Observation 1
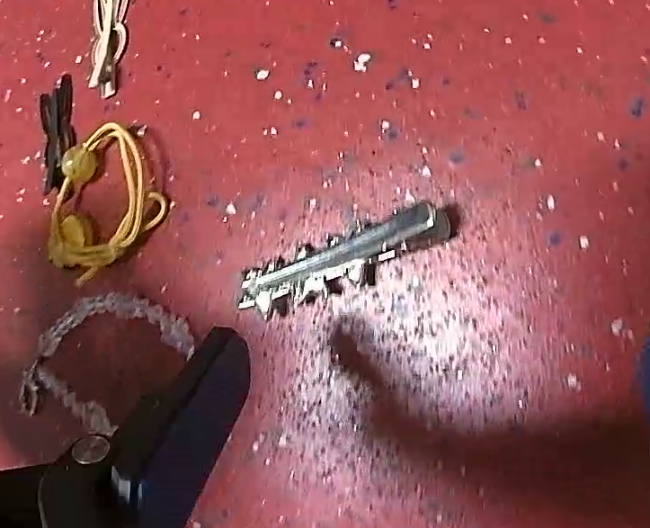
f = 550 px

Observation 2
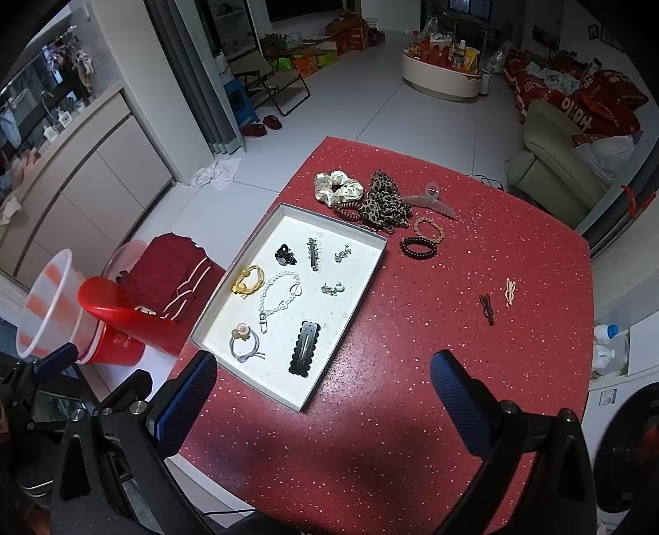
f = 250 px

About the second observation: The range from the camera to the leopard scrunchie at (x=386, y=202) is 42.0 cm.
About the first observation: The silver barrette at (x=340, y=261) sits 14.6 cm from the camera.
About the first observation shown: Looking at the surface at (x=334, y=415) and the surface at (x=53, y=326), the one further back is the surface at (x=53, y=326).
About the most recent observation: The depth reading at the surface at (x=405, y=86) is 178.6 cm.
